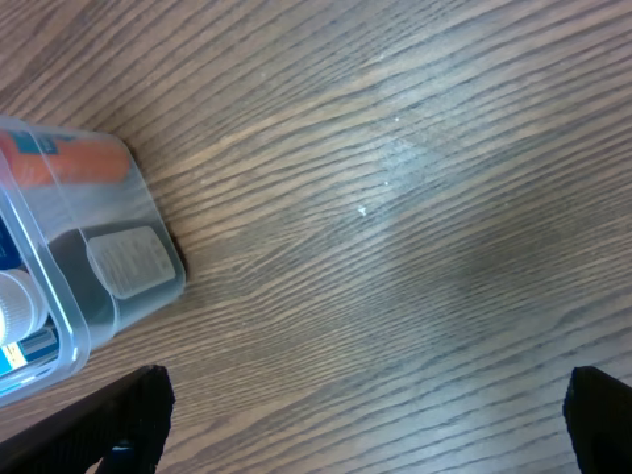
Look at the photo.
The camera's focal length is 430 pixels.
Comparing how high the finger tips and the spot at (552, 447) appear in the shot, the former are higher.
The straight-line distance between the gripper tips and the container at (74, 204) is 188 mm.
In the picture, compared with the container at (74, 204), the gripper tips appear lower.
